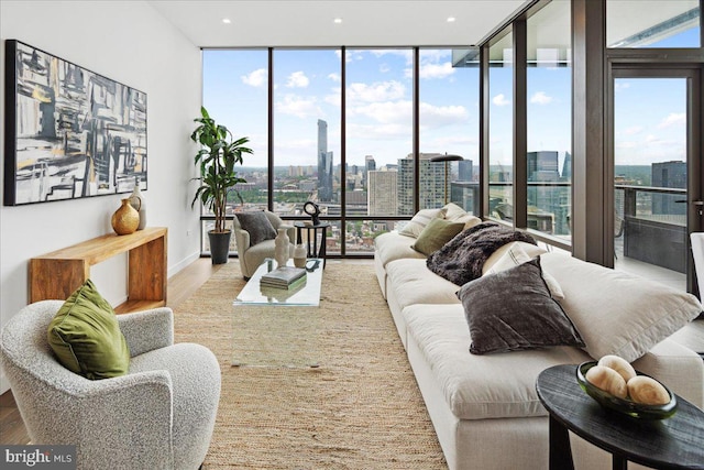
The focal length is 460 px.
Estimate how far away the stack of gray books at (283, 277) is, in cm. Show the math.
Endpoints: (261, 276), (305, 275)
Physical size ≈ 29.9 cm
Size in the image = √((305 − 261)² + (276 − 275)²) = 44 px
Distance = focal length × physical size / size in the image = 460 × 29.9 / 44 = 312.6 cm
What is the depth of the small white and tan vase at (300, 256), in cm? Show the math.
Endpoints: (300, 243), (299, 267)
Physical size ≈ 18.8 cm
Size in the image = √((300 − 299)² + (267 − 243)²) = 24 px
Distance = focal length × physical size / size in the image = 460 × 18.8 / 24 = 360.3 cm
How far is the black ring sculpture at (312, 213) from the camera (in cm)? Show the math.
Endpoints: (306, 201), (320, 223)
Physical size ≈ 33.8 cm
Size in the image = √((320 − 306)² + (223 − 201)²) = 26 px
Distance = focal length × physical size / size in the image = 460 × 33.8 / 26 = 598.0 cm
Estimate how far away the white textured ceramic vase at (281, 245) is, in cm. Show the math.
Endpoints: (283, 227), (281, 267)
Physical size ≈ 29.8 cm
Size in the image = √((283 − 281)² + (267 − 227)²) = 40 px
Distance = focal length × physical size / size in the image = 460 × 29.8 / 40 = 342.7 cm
